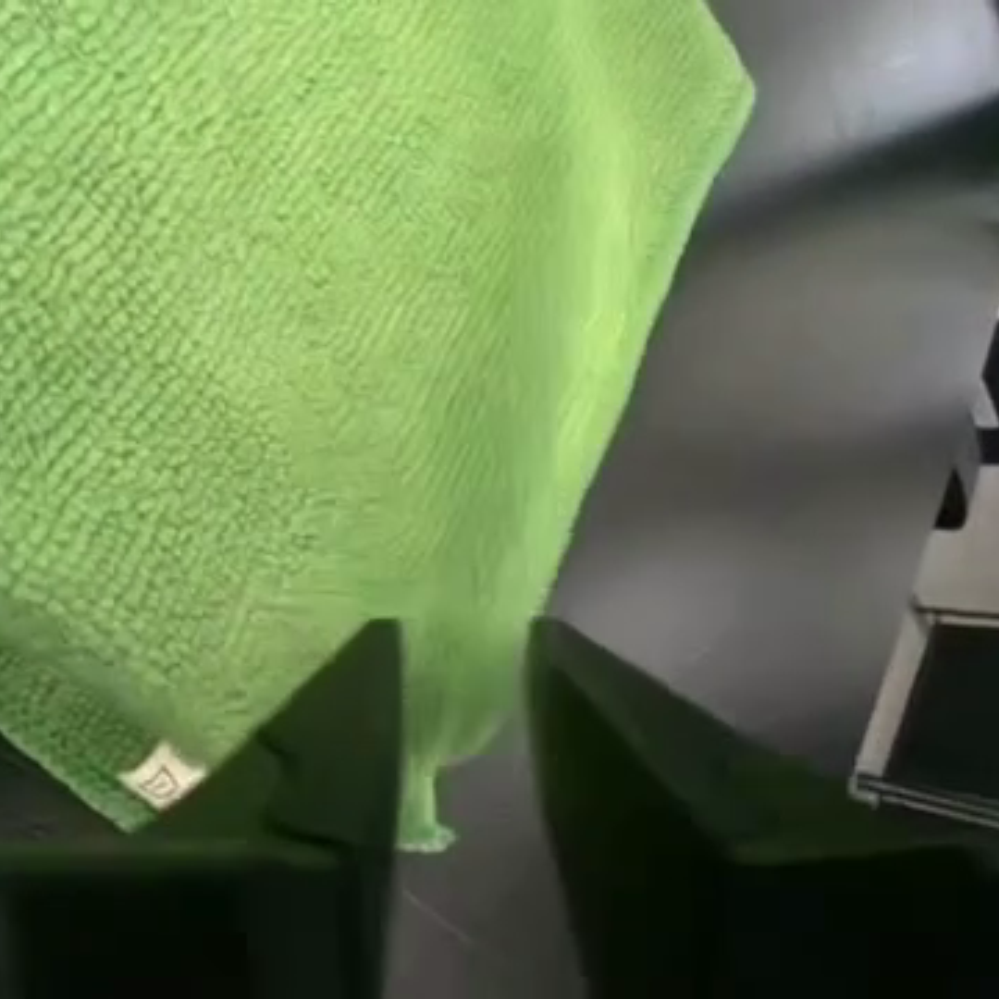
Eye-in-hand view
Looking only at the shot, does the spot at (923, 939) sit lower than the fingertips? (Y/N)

Y

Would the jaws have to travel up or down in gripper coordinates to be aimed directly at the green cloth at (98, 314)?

up

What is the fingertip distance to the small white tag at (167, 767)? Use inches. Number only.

2.0

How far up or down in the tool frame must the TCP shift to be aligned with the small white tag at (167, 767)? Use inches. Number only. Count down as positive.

1.0

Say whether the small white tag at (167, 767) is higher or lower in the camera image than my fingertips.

lower

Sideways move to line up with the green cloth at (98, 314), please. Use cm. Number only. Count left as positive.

5.1

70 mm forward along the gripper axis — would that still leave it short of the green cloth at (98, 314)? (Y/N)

N

